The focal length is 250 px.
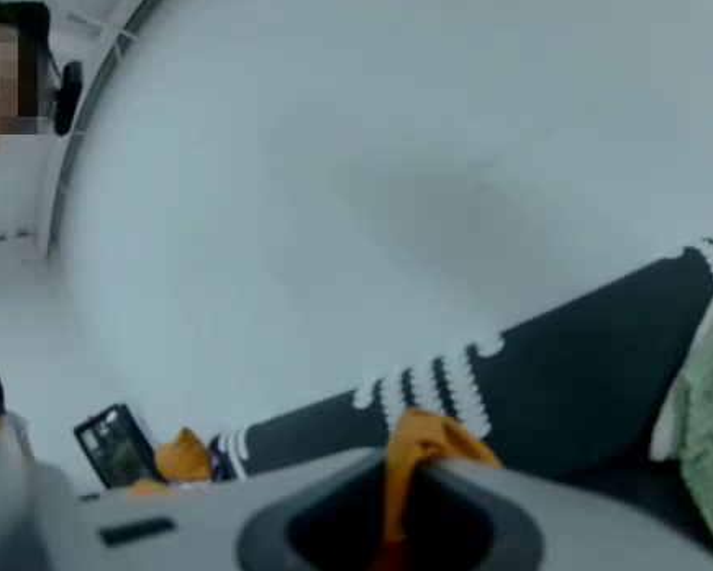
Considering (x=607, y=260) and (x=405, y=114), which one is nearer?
(x=607, y=260)

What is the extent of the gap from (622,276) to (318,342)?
2.052ft

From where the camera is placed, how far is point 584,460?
23.2 centimetres

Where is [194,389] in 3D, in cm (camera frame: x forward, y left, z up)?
(80.4, 61.8, -36.0)

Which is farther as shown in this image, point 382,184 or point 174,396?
point 174,396

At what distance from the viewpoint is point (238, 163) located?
1.966ft

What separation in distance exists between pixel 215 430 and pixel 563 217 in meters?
1.203

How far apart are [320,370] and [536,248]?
511 millimetres

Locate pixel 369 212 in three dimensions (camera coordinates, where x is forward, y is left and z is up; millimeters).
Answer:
(474, -23, 140)

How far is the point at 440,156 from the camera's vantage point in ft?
1.355

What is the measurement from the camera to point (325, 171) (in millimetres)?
503

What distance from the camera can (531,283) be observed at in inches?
14.40

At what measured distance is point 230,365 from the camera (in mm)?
688

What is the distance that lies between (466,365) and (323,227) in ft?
1.260

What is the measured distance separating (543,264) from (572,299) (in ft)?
0.274

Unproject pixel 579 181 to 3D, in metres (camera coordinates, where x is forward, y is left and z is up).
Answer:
(0.318, -0.371, 0.199)

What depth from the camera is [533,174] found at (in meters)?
0.351

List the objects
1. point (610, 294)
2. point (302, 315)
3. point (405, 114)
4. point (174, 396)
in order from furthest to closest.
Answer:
point (174, 396) → point (302, 315) → point (405, 114) → point (610, 294)

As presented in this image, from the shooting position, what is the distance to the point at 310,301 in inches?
21.45

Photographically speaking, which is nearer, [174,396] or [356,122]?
[356,122]

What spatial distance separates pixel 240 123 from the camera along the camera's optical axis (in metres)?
0.589

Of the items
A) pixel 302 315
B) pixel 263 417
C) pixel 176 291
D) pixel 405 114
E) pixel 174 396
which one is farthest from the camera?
pixel 174 396

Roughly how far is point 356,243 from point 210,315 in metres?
0.509
